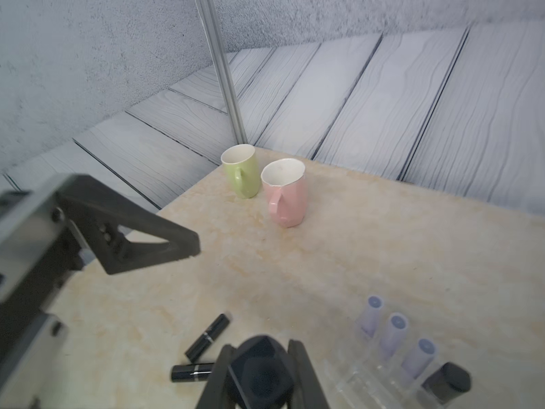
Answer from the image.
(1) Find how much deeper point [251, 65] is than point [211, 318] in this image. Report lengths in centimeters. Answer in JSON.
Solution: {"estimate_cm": 28.0}
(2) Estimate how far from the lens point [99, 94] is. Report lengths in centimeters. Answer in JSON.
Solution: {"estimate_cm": 47.6}
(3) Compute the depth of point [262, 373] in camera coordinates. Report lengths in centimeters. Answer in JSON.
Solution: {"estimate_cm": 7.1}
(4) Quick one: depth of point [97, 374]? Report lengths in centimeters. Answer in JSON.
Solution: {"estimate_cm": 31.5}
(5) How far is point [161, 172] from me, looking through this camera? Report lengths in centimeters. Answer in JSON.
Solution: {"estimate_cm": 60.8}
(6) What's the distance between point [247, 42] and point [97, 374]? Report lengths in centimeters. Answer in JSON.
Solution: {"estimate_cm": 71.4}
